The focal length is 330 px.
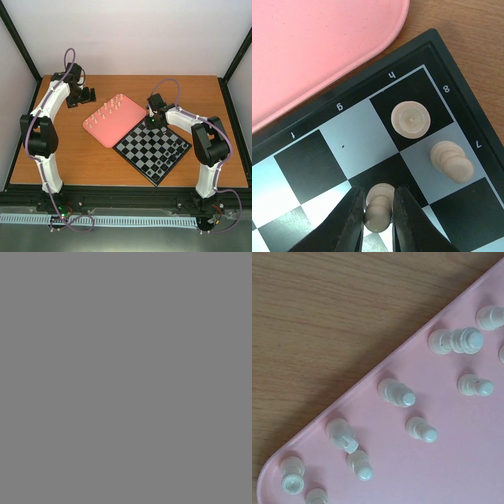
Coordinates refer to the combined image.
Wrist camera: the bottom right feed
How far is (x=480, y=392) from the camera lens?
22.7 centimetres

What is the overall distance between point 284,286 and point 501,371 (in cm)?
17.1

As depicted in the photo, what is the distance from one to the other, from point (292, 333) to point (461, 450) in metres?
0.15

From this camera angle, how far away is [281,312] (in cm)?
21.1

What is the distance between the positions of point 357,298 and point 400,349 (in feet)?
0.15

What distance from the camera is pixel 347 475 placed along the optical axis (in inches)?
9.01

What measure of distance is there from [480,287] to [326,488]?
7.24 inches

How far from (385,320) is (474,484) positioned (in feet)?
0.49

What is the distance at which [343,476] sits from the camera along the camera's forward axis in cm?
22.8

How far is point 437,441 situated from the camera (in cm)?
24.7

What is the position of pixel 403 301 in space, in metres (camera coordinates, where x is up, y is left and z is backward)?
(0.053, -0.017, -0.234)

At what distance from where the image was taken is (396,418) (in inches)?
9.29

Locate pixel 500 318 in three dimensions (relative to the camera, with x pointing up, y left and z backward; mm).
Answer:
(39, -82, -227)

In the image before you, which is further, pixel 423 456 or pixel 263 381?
pixel 423 456

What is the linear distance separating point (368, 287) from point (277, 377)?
0.285 ft

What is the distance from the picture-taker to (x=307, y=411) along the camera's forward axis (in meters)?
0.22

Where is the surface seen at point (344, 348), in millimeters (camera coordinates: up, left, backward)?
(20, 23, -224)

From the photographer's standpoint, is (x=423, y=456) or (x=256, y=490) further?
(x=423, y=456)

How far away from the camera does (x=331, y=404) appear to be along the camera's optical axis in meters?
0.21

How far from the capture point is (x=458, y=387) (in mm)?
248

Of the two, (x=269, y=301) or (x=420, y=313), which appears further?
(x=420, y=313)
